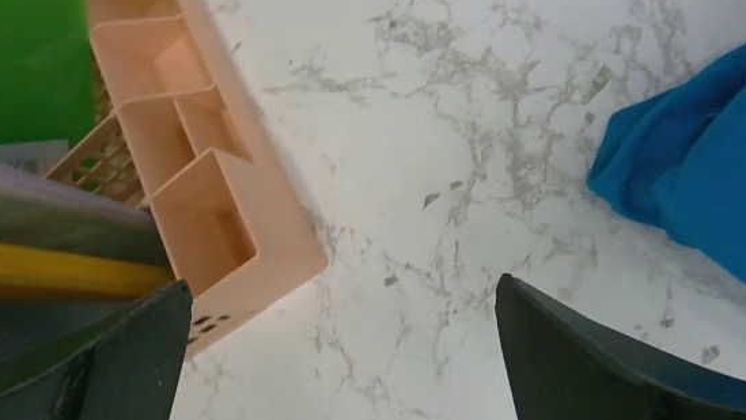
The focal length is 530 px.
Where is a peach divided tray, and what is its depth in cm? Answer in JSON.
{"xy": [181, 148], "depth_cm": 41.3}
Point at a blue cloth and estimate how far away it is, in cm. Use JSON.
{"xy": [685, 161], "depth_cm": 27.7}
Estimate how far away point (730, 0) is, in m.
0.303
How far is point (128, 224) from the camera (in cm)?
35.3
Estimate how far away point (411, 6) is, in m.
0.395
